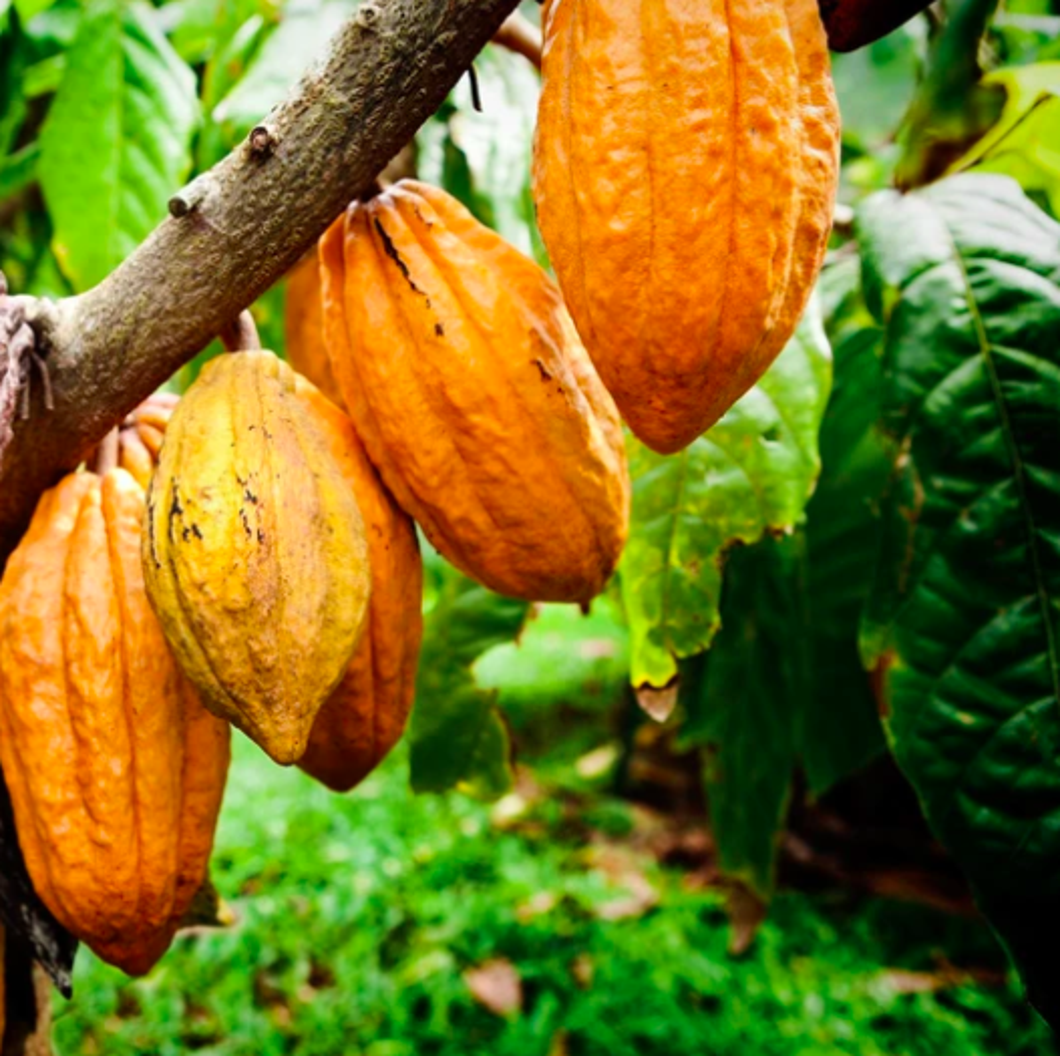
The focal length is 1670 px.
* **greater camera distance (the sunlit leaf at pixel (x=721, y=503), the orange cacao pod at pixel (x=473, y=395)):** the sunlit leaf
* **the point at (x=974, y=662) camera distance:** 66.7 cm
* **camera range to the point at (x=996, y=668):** 66.3 cm
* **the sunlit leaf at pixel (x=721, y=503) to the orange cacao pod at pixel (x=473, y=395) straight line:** 17.4 cm
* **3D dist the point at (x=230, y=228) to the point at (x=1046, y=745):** 36.6 cm
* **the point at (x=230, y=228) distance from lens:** 59.8 cm
